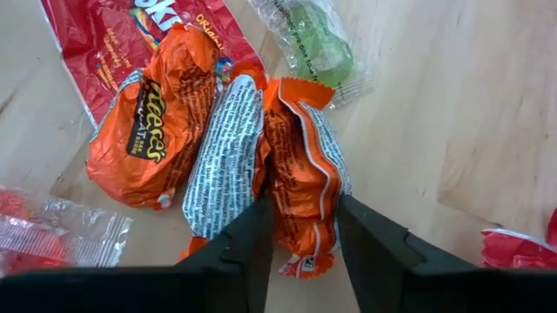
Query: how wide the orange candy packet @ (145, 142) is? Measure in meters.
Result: around 0.032 meters
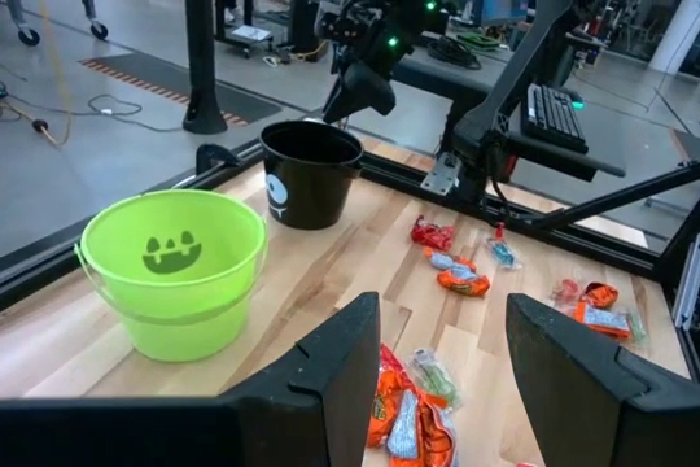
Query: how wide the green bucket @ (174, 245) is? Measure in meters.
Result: around 0.147 meters
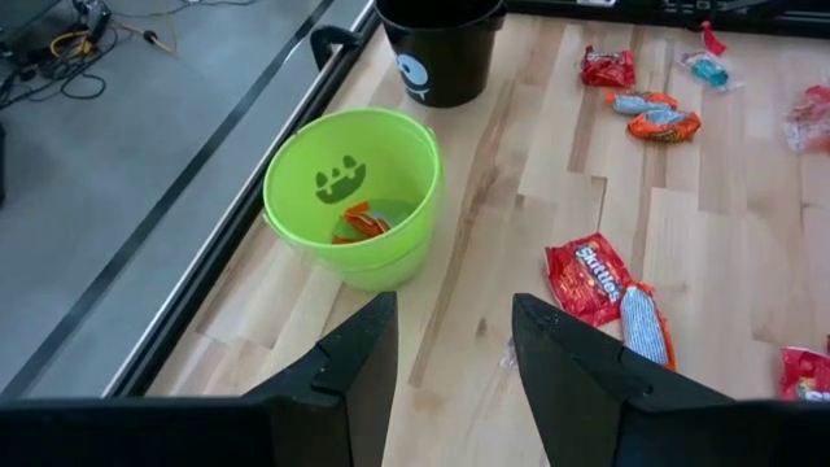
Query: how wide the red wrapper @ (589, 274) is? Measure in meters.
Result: around 0.072 meters
